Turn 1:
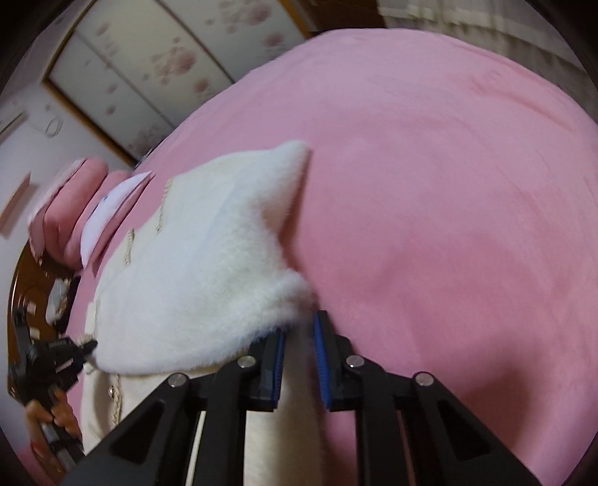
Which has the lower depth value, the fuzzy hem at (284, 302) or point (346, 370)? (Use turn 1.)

Point (346, 370) is nearer the lens.

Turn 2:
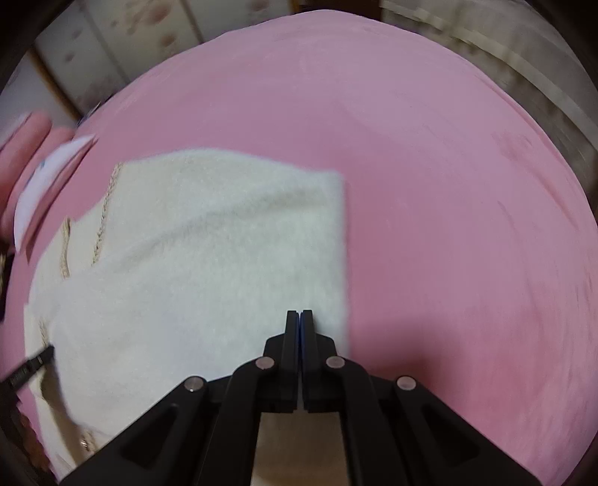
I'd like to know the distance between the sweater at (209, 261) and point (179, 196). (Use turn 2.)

Straight line: 73 mm.

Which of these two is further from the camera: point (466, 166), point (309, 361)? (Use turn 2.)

Point (466, 166) is more distant.

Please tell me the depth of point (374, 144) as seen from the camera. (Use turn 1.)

About 152 mm from the camera.

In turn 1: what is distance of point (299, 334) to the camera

Around 111 mm.

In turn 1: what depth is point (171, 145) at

The camera is 759 mm from point (171, 145).

